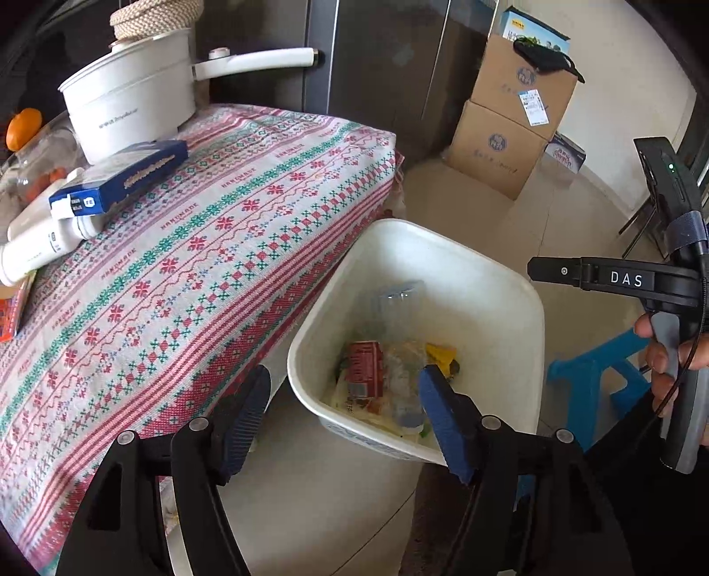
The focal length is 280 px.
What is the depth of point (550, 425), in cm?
44.5
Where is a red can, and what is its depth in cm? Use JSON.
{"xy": [364, 368], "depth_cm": 39.1}
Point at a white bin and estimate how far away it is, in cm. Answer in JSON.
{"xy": [504, 283], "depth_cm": 28.8}
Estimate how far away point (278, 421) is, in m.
0.41
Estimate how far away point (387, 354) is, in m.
0.41
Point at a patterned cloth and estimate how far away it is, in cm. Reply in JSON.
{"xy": [186, 266], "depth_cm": 17.9}
